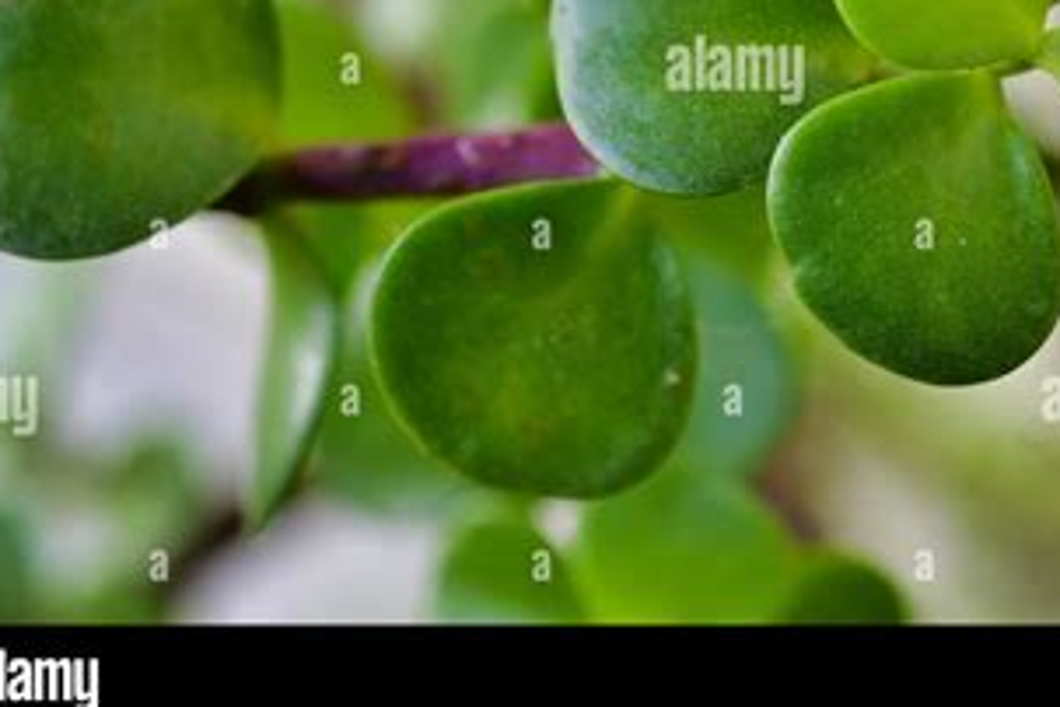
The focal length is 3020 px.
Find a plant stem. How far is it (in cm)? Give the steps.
Pixel: (411, 169)
Opposite edges: (218, 204), (585, 152)
Span in the image = sqrt((585 - 218)^2 + (204 - 152)^2) = 371 px
True span ≈ 1.6 cm
Depth = focal length * true span / span in the image = 3020 * 1.6 / 371 = 13.0 cm
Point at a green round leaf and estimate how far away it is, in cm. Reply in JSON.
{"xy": [96, 64], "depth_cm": 13.3}
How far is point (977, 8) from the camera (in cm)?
12.3
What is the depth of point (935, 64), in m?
0.12
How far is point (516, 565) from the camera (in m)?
0.15
